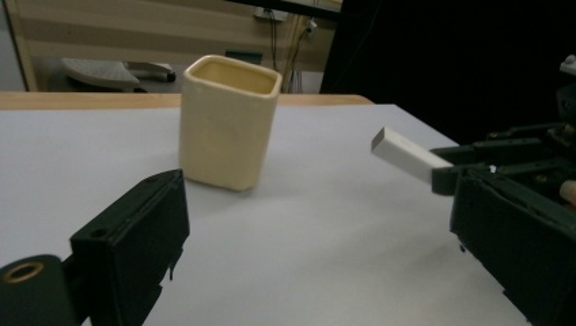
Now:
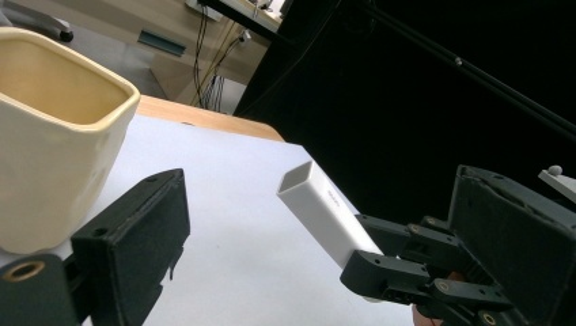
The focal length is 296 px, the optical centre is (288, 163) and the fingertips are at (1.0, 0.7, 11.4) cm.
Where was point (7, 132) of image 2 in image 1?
[231, 107]
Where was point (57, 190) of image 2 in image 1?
[256, 142]
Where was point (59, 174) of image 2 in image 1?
[257, 130]
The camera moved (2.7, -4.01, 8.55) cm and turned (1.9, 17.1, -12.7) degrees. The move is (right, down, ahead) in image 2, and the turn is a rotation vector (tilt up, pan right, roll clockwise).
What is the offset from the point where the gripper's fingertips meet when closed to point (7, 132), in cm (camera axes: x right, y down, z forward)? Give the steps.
Same point in image 1: (231, 107)
Lens distortion: small
With the camera's turn undone = (231, 107) rotated by (-1.9, -17.1, 12.7) degrees = (147, 89)
Disparity in x = 147 - 7 = 140 px
Pixels from centre = 147 - 288 = -141 px
Depth = (focal length * move right - pixels from centre * move ahead) / disparity = (296 * 2.7 - (-141) * 8.55) / 140 = (799.2 - (-1205.55)) / 140 = 2004.75 / 140 = 14.3 cm
Right of the camera = (x - centre x) * depth / focal length = (7 - 288) * 14.3 / 296 = -13.6 cm
Down from the camera = (y - centre y) * depth / focal length = (132 - 163) * 14.3 / 296 = -1.5 cm
From the fingertips = (right, down, depth) - fingertips = (-13.6, -1.5, 14.3) - (1.0, 0.7, 11.4) = (-14.6, -2.2, 2.9) cm
Would the fingertips close on that exact spot? no
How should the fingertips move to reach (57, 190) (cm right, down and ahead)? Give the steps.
Same point in image 1: (256, 142)
Lens distortion: small
With the camera's turn undone = (256, 142) rotated by (-1.9, -17.1, 12.7) degrees = (167, 133)
Disparity in x = 167 - 57 = 110 px
Pixels from centre = 167 - 288 = -121 px
Depth = (focal length * move right - pixels from centre * move ahead) / disparity = (296 * 2.7 - (-121) * 8.55) / 110 = (799.2 - (-1034.55)) / 110 = 1833.75 / 110 = 16.7 cm
Right of the camera ≈ -13.2 cm
Down from the camera ≈ 1.6 cm
From the fingertips = (right, down, depth) - fingertips = (-13.2, 1.6, 16.7) - (1.0, 0.7, 11.4) = (-14.2, 0.9, 5.3) cm
Would the fingertips close on that exact spot? no
